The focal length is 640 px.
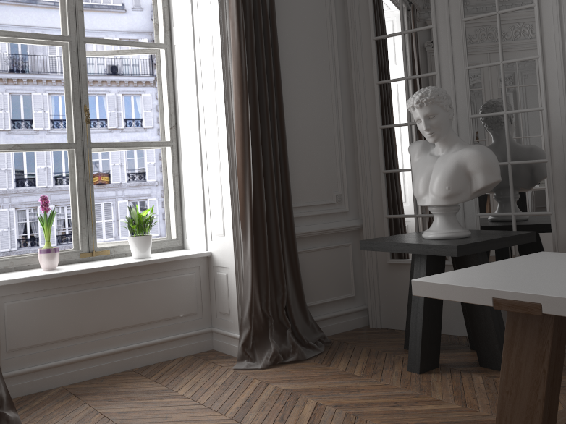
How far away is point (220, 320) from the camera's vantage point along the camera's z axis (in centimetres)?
452

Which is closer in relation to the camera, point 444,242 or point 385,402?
point 385,402

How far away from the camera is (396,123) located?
15.3 ft

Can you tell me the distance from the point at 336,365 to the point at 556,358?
6.58 feet

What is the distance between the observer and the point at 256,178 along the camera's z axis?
4.24 meters

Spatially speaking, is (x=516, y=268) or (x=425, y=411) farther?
(x=425, y=411)

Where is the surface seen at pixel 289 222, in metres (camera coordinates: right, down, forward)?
(0.05, 0.07, 4.42)

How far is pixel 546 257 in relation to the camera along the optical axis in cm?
281

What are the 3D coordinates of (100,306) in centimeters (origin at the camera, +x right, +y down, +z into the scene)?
(-116, 60, 412)

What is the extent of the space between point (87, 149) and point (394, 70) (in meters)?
2.26

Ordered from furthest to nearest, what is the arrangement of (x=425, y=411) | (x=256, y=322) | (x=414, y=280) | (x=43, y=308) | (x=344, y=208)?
(x=344, y=208), (x=256, y=322), (x=43, y=308), (x=425, y=411), (x=414, y=280)

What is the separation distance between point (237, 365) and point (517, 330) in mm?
2269

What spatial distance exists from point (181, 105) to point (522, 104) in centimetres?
239

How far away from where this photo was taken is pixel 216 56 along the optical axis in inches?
169

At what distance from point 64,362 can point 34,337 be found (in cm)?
24

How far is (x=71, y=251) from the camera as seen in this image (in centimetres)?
432

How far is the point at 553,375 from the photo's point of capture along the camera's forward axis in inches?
84.9

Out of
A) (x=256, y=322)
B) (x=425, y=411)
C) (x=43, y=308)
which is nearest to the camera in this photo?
(x=425, y=411)

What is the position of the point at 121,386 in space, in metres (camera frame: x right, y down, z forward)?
(-0.96, 1.03, 3.90)

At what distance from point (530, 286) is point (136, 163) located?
5.95m

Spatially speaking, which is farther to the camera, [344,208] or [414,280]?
[344,208]

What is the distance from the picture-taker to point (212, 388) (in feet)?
12.3

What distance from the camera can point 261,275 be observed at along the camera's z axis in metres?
4.27
